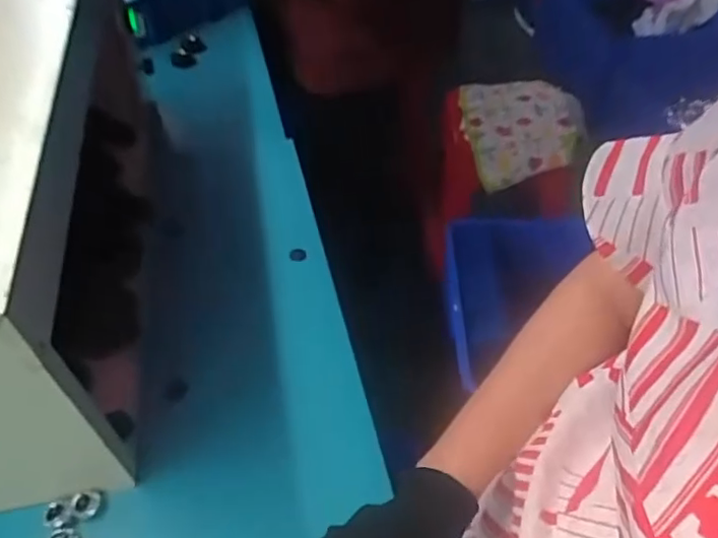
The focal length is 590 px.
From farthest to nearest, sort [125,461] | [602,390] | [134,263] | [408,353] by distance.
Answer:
[408,353] > [134,263] > [125,461] > [602,390]

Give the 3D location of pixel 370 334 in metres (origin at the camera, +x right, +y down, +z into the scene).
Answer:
(0.048, 0.271, 2.390)

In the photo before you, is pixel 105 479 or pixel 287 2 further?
pixel 287 2

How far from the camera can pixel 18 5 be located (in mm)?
672

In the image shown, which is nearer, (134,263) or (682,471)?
(682,471)

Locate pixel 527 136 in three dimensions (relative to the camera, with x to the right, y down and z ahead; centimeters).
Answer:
(42.2, -32.8, 147.9)

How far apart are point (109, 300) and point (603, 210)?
53.9 cm

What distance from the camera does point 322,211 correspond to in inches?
79.97

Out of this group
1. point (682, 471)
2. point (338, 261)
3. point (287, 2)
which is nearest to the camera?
point (682, 471)

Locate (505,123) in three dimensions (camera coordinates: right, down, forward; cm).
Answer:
(37.5, -36.9, 151.6)

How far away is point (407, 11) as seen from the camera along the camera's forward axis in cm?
119.2

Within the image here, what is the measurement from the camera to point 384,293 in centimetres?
235.6

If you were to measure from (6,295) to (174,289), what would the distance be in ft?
1.182

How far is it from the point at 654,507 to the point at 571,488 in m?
0.125

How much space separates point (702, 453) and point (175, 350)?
567mm

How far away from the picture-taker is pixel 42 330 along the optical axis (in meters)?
0.404

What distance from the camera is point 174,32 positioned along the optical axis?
1.289 m

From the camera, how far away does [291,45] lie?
1164mm

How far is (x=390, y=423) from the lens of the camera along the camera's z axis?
2.520 metres

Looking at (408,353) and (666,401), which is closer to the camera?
(666,401)

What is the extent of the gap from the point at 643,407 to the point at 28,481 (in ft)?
1.763

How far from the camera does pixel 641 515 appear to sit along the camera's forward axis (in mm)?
230

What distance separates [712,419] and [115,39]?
938mm
